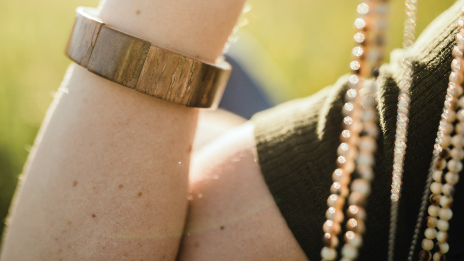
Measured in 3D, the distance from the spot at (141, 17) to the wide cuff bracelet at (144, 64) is 2.2 cm.
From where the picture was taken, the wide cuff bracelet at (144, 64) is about 21.0 cm away.
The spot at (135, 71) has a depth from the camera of 21.0 cm.
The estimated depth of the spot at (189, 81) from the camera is 21.5 cm.
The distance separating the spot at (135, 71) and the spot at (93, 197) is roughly 5.9 cm.
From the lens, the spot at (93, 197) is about 21.8 cm away.
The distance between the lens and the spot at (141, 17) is 21.5 cm.
